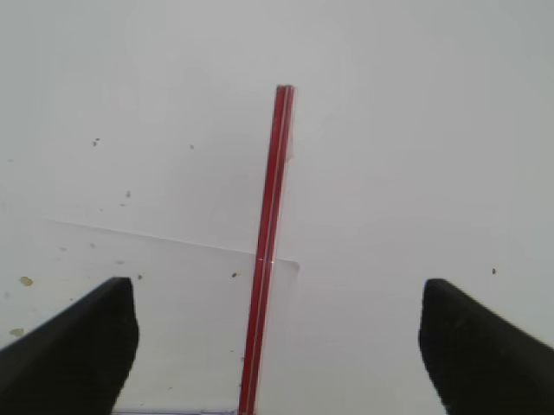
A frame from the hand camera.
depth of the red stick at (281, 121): 9.9 in
